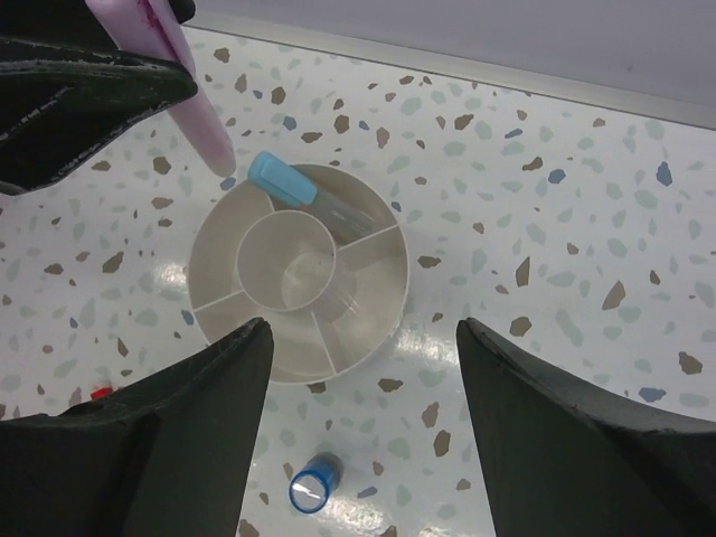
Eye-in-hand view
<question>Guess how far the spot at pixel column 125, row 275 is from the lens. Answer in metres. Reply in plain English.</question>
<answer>I'd estimate 0.400 meters.</answer>
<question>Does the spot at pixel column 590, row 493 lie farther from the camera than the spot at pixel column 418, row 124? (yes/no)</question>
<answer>no</answer>
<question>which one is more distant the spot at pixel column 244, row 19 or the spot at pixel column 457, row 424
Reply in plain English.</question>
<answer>The spot at pixel column 244, row 19 sits farther back.</answer>
